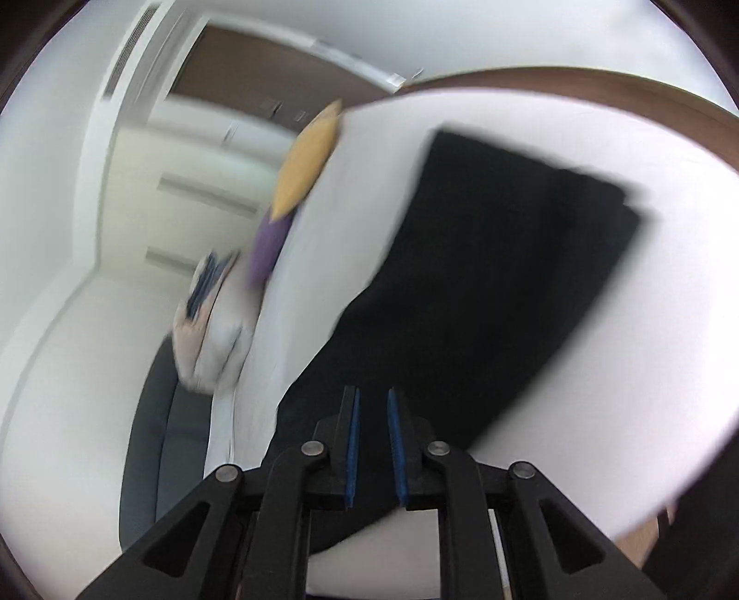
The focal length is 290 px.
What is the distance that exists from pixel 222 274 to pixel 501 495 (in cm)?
135.5

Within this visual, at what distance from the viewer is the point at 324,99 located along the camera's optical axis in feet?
6.769

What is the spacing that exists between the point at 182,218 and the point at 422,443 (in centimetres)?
259.3

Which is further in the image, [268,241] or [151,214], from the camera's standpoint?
[151,214]

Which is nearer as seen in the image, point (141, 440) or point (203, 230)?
point (141, 440)

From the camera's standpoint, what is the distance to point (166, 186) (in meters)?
1.721

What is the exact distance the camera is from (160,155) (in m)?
1.570

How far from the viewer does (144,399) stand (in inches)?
51.51

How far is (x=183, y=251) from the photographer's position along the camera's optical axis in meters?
2.050

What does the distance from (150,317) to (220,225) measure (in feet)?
3.189

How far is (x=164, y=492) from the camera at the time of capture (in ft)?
3.224

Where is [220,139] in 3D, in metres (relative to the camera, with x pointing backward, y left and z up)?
(-1.922, 1.358, 1.595)

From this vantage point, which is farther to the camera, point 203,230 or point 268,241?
point 203,230

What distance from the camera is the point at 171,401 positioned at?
4.654 ft

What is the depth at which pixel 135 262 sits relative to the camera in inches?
75.45

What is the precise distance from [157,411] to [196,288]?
866 mm

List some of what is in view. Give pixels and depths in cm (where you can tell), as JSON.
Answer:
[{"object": "jeans", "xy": [485, 286]}, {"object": "bed", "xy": [647, 351]}, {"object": "dark sofa", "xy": [157, 434], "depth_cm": 121.9}]

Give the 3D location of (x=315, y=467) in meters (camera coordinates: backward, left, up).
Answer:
(-0.073, 0.017, -0.043)
